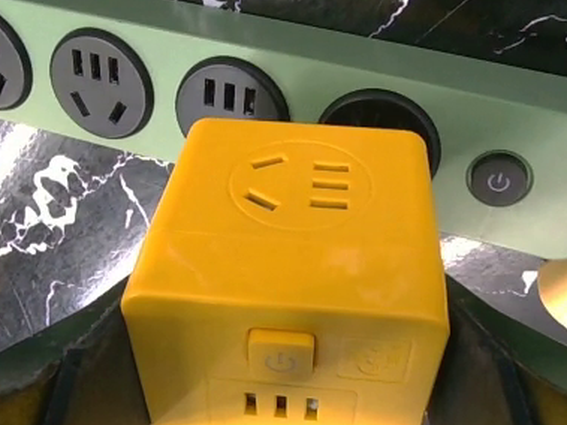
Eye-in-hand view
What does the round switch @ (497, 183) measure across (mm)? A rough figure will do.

17 mm.

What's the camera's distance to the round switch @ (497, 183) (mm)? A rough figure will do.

163 mm.

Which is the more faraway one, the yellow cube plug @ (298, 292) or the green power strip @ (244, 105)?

The green power strip.

